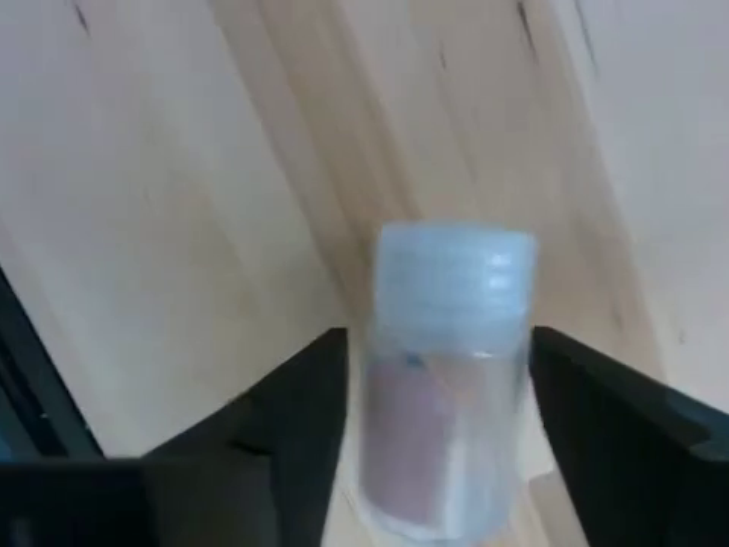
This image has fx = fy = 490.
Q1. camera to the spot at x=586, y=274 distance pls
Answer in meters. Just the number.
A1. 0.115

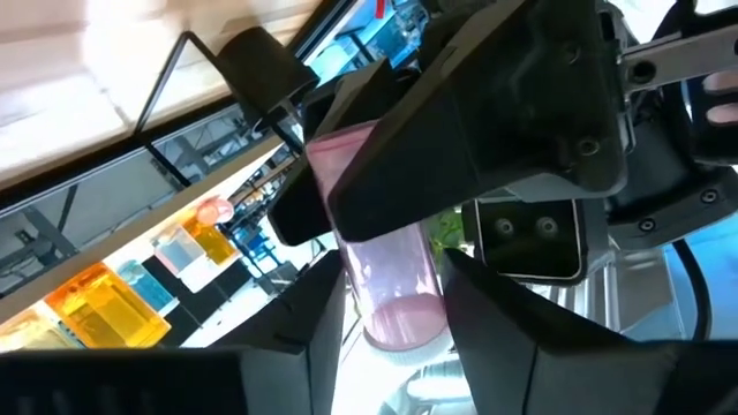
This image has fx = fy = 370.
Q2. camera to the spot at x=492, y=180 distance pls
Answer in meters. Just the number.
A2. 0.093

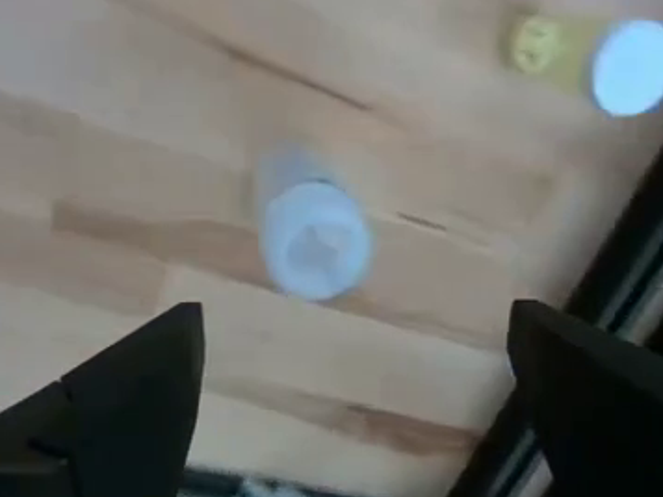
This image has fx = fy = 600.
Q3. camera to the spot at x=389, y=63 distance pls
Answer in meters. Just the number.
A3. 0.218

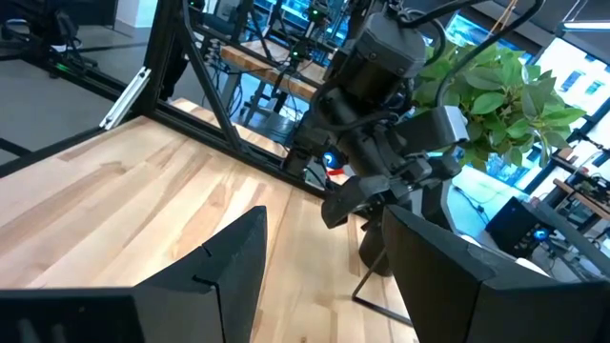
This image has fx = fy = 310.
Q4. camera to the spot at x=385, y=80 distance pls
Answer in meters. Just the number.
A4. 0.272

